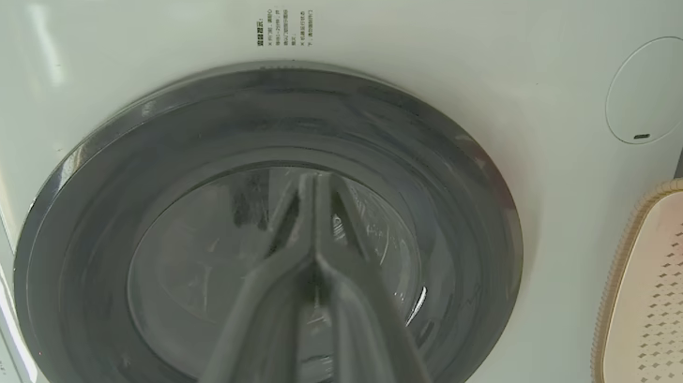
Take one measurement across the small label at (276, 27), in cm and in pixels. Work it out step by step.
Real size ≈ 5.0 cm
Edges: (254, 27), (314, 27)
Size in pixels = 314 - 254 = 60 px
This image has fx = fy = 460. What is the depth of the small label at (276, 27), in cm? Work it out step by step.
Depth = focal length * real size / size in pixels = 460 * 5.0 / 60 = 38.3 cm
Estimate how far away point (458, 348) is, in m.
0.506
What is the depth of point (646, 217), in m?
0.402
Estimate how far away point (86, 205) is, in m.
0.399
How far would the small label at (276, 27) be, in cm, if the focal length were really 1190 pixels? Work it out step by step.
Depth = focal length * real size / size in pixels = 1190 * 5.0 / 60 = 99.2 cm
